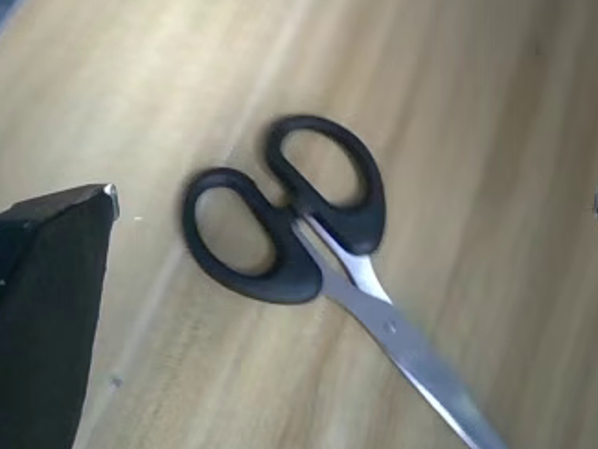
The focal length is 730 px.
What distance is point (96,218) from the camera at in inches?
Answer: It's 4.0 inches away.
Is point (289,339) further away from the camera than point (8,24)? Yes or no?
Answer: No.
Is the camera closer to point (205,54) than to point (473,392)? Yes or no?
Answer: No.
So how far away from us is point (172,427) in this picture in inches?
Answer: The camera is 8.2 inches from point (172,427).
Tell me the distance from the viewpoint to point (446,280). In inches, please.
Answer: The depth is 8.8 inches.
Say how far point (289,339) is from point (473,392). In inches, please.
Answer: Approximately 2.1 inches.
Roughly how far is point (446,280) from point (205,54) in the actual scene in inches?
Answer: The distance is about 4.4 inches.
